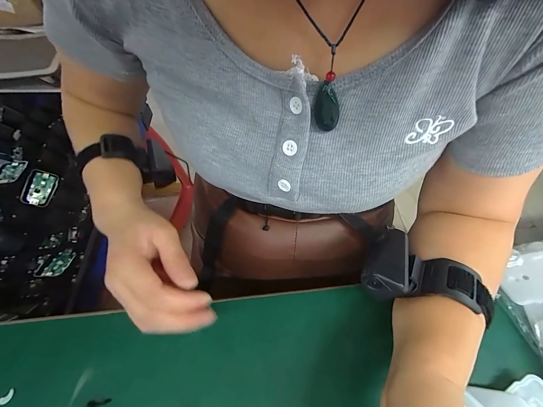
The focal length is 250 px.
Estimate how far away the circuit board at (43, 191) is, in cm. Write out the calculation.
Endpoints: (47, 172), (37, 206)
Physical span: about 7.3 cm
Apparent span = sqrt((47 - 37)^2 + (206 - 172)^2) = 35 px
Depth = focal length * physical span / apparent span = 250 * 7.3 / 35 = 52.1 cm
